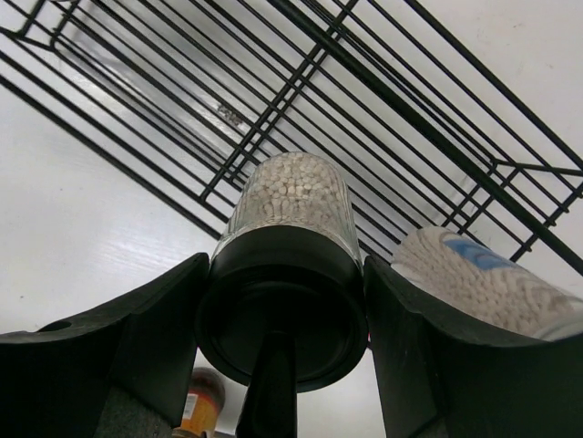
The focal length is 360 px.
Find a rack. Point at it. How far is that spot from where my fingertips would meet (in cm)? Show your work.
Where the fingertips would meet: at (285, 262), depth ≈ 14.9 cm
Rack: at (185, 91), depth ≈ 36.0 cm
Ahead = object depth - fingertip depth = 36.0 - 14.9 = 21.1 cm
Right of the fingertips ≈ -11.0 cm
Down from the fingertips ≈ -14.5 cm
Straight-line distance = √(ahead² + right² + down²) = √(21.1² + (-11.0)² + (-14.5)²) = 27.9 cm
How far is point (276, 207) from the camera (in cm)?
14.5
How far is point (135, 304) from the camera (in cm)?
9.1
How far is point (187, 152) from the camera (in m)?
0.377
